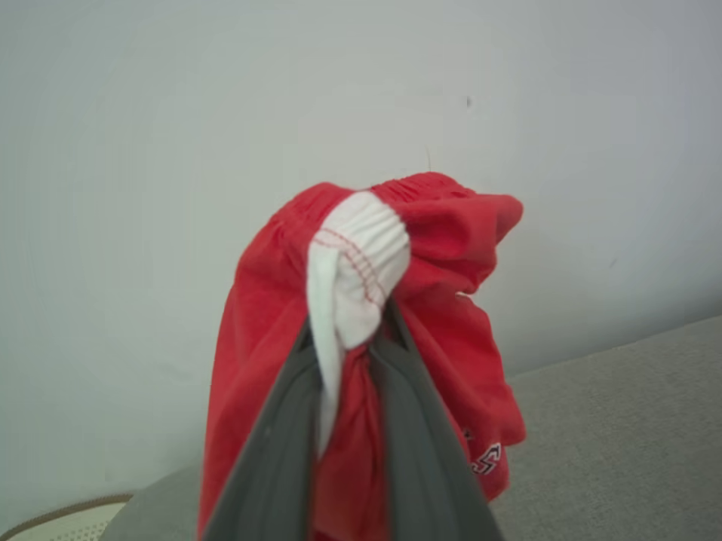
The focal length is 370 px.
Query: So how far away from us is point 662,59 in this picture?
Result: About 33.0 cm from the camera.
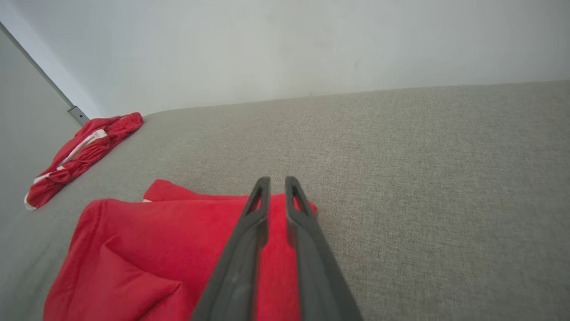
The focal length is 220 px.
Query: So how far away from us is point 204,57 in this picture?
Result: About 57.3 cm from the camera.
